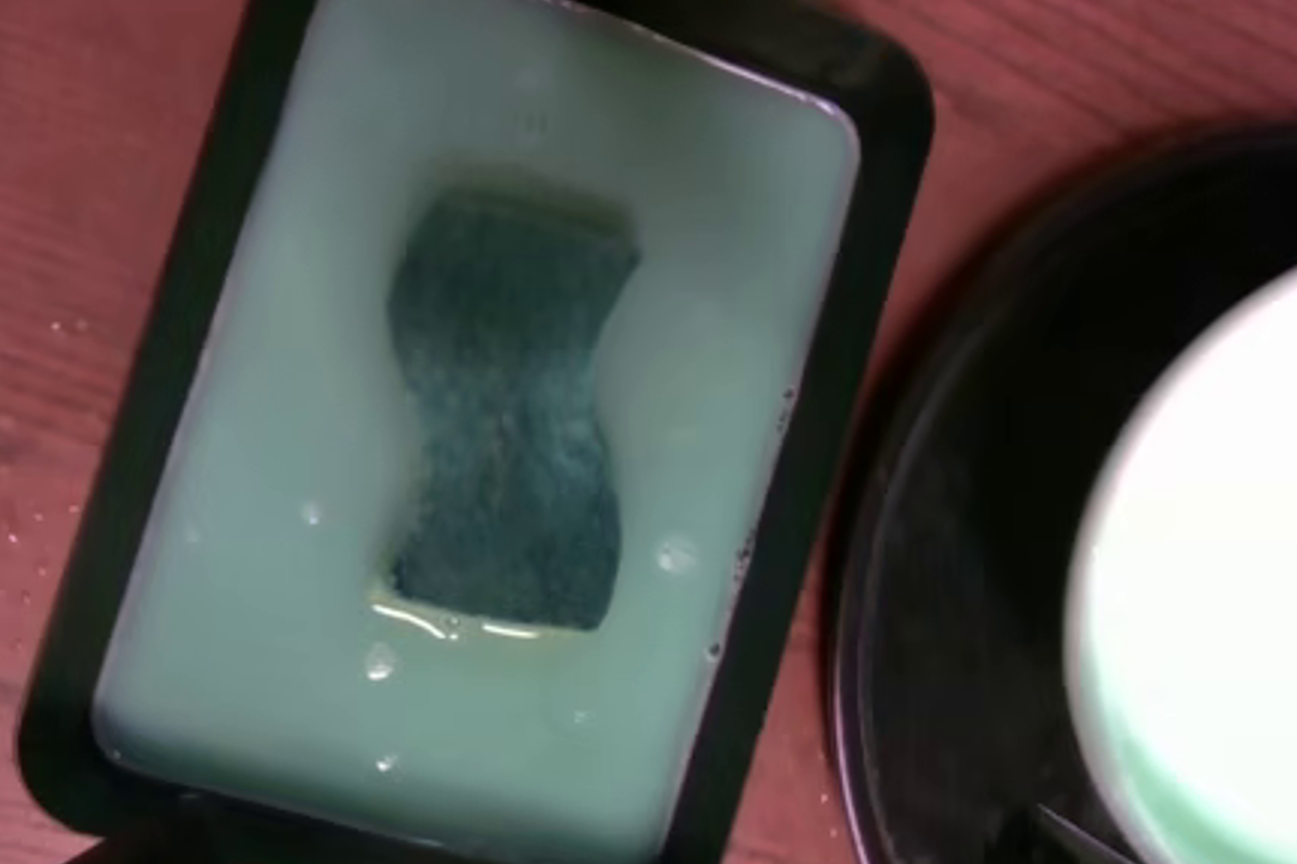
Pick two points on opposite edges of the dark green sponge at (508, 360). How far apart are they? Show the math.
Physical size ~ 12.4 cm
Opposite edges: (492, 617), (518, 200)
Size in pixels = sqrt((518 - 492)**2 + (617 - 200)**2) = 418 px
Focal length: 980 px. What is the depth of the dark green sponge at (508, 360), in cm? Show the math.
Distance = focal length * physical size / size in pixels = 980 * 12.4 / 418 = 29.1 cm
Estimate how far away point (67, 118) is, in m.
0.27
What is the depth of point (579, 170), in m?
0.30
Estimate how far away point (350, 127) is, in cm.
28.5
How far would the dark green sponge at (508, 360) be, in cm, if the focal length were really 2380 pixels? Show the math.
Distance = focal length * physical size / size in pixels = 2380 * 12.4 / 418 = 70.6 cm
